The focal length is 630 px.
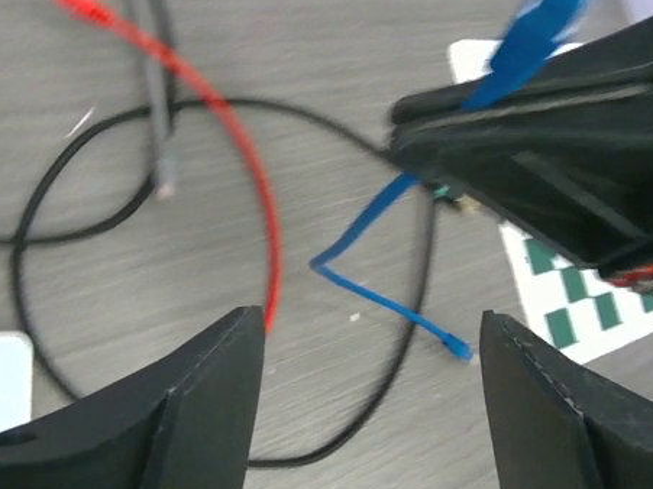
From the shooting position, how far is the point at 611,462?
2.55 inches

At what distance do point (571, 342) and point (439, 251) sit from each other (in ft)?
0.568

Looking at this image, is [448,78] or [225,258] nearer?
[225,258]

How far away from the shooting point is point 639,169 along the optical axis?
0.563ft

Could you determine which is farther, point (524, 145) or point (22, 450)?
point (524, 145)

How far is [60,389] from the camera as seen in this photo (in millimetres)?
394

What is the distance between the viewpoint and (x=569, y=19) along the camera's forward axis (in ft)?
0.452

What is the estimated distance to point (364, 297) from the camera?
0.503 meters

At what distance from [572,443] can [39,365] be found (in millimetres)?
378

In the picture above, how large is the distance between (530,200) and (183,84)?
1.131 feet

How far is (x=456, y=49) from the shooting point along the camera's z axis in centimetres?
61.1

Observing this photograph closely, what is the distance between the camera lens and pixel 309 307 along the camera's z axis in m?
0.480

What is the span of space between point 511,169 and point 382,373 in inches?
13.41

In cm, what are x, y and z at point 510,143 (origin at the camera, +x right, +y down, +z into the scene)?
(5.0, -2.7, 16.7)

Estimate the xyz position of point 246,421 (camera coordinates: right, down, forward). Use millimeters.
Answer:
(-16, 37, 134)

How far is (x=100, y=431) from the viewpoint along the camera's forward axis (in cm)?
7.7

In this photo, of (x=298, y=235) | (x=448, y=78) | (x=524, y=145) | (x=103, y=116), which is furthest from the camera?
(x=448, y=78)

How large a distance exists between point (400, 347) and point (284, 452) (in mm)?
125

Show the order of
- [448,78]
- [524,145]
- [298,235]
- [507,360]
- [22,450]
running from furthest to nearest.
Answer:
1. [448,78]
2. [298,235]
3. [524,145]
4. [507,360]
5. [22,450]

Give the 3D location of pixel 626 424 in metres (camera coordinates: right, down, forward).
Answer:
(0.037, 0.022, 0.074)

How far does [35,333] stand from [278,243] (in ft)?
0.563

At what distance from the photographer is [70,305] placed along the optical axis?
0.407m

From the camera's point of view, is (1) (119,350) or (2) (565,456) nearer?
(2) (565,456)
